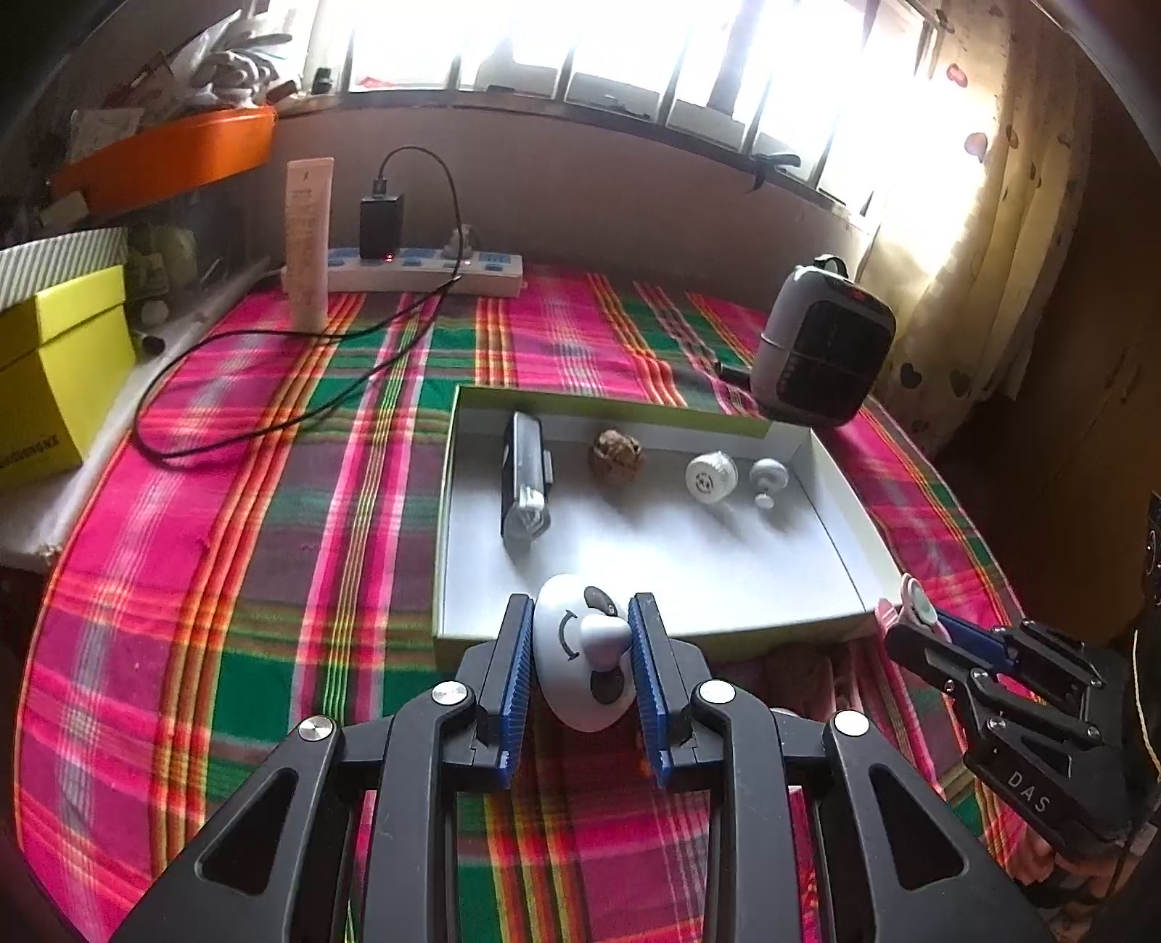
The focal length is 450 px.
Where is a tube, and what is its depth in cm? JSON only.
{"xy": [308, 178], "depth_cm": 21.9}
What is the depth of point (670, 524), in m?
0.241
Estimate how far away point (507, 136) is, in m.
0.416
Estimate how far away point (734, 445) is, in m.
0.288
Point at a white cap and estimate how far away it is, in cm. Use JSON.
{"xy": [711, 476], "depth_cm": 24.5}
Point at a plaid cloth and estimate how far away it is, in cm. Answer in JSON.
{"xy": [227, 597], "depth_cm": 15.1}
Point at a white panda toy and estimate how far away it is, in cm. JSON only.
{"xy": [582, 636], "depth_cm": 10.9}
